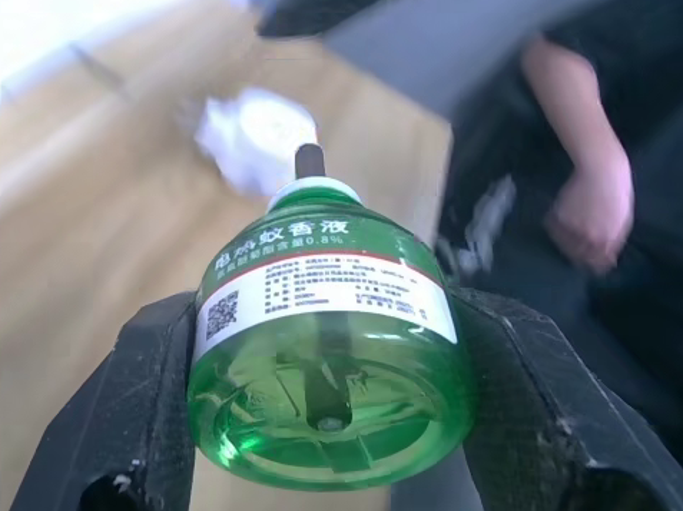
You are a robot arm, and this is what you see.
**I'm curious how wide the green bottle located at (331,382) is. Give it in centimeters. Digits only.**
4.6

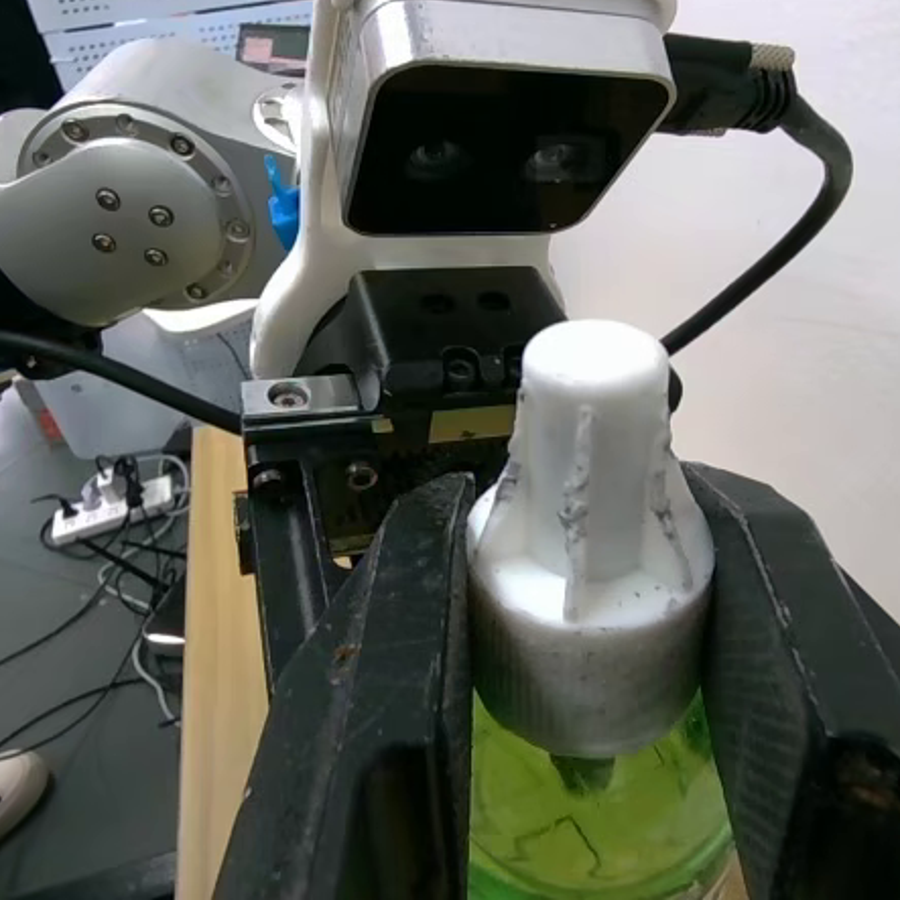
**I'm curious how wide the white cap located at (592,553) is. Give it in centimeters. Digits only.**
2.4

